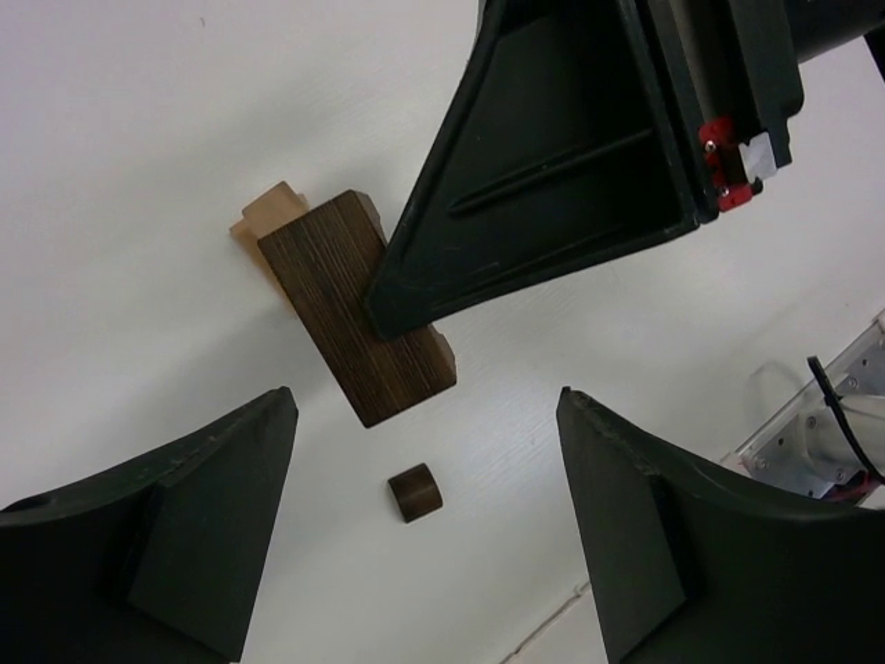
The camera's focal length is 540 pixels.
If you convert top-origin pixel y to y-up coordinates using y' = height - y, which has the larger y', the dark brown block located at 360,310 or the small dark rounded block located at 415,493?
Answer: the dark brown block
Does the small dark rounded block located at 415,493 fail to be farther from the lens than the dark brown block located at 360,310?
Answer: no
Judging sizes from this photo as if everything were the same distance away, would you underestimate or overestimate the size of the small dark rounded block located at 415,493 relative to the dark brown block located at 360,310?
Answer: underestimate
